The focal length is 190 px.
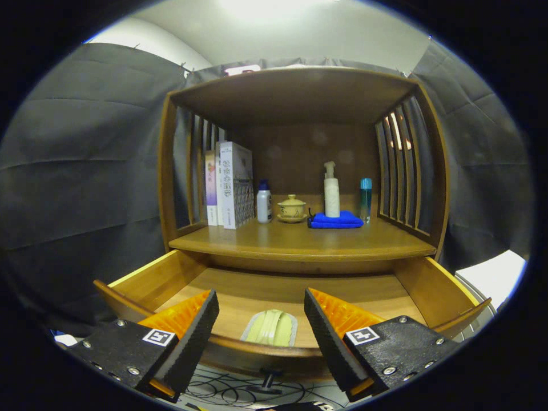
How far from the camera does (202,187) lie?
48.1 cm

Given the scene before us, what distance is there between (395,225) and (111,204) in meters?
1.111

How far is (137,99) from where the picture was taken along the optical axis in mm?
702

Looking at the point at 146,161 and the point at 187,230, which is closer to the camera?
the point at 187,230

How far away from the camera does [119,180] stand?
0.679 m

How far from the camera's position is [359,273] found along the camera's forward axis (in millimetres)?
385

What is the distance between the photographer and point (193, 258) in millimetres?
384

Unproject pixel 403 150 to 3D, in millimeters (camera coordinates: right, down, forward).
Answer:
(315, -155, 354)

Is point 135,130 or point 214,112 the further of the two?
point 135,130

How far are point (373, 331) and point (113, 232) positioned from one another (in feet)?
3.249

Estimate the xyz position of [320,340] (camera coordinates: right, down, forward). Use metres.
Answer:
(0.031, 0.095, 0.084)

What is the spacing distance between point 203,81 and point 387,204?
158.7cm

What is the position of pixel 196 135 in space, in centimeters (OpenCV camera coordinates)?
(-20.6, -22.1, 44.4)

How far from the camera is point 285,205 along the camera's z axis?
503 millimetres

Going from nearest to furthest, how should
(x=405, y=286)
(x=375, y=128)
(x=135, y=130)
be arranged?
(x=405, y=286) < (x=375, y=128) < (x=135, y=130)

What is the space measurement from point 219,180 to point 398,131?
1.630ft

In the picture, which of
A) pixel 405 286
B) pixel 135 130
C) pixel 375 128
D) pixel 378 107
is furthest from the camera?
pixel 135 130

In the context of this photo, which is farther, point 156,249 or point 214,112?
point 156,249

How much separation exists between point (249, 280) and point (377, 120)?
647mm

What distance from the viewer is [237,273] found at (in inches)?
16.29

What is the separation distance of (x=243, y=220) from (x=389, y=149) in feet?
1.574

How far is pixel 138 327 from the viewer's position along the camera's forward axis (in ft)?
0.183

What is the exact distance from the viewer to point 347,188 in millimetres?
585
